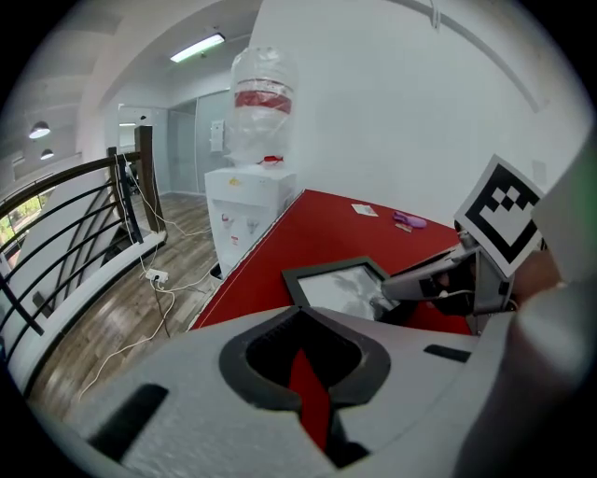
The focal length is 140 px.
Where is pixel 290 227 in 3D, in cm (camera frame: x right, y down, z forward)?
(-1.9, -2.5, 31.4)

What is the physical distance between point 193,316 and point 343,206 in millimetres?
1124

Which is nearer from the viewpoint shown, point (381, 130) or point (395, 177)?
point (381, 130)

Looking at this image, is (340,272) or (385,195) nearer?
(340,272)

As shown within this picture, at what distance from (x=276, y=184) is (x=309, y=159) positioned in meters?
0.343

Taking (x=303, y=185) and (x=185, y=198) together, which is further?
(x=185, y=198)

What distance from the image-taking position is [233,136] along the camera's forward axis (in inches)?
15.27

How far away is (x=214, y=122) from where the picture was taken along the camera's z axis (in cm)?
229.9

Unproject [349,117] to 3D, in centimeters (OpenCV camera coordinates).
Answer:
(23.5, -57.1, 51.9)

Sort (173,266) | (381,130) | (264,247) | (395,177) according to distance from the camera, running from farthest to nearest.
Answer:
(173,266)
(395,177)
(381,130)
(264,247)

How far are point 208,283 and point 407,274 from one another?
1.280m

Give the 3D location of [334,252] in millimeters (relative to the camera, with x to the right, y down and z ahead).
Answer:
(64, 26, 252)

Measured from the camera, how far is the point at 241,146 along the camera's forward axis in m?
0.404

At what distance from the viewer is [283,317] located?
0.271 ft

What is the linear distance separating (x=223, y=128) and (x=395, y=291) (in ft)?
12.158

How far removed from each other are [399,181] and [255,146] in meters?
0.691

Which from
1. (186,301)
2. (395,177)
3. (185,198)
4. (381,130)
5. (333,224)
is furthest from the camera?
(185,198)

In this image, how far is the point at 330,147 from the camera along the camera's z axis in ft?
1.971

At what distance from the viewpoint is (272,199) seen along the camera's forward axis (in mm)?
440

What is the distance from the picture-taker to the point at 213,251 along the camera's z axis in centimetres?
136.3

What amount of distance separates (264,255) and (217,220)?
1.392 feet

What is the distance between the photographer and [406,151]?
0.531 metres

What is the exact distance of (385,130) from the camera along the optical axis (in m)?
0.511
